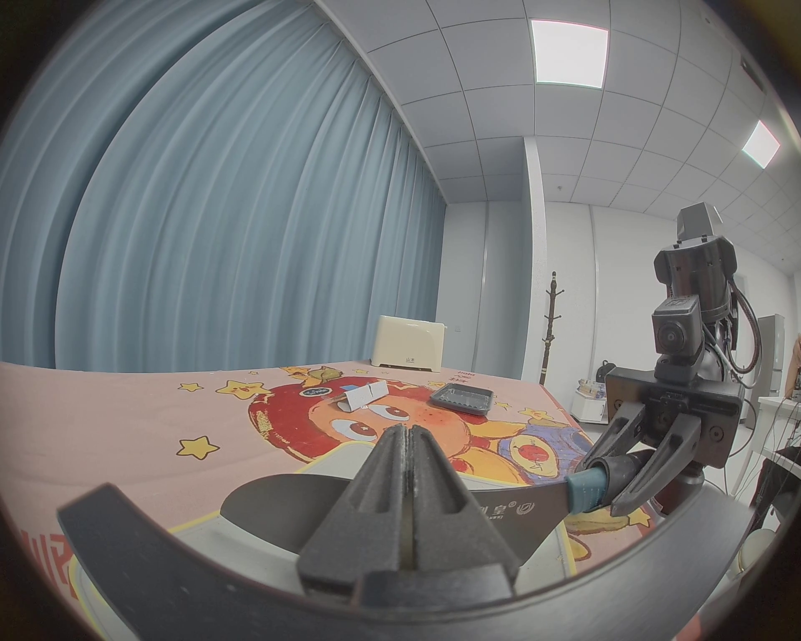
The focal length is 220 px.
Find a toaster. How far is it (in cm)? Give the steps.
Location: (410, 344)
Endpoints: (375, 340), (442, 348)
Span in the image = √((442 - 375)² + (348 - 340)²) = 67 px
Physical span ≈ 21.9 cm
Depth = focal length × physical span / span in the image = 220 × 21.9 / 67 = 71.9 cm
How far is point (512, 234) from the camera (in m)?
2.66
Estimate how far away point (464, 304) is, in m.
2.85
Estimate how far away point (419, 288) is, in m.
2.37
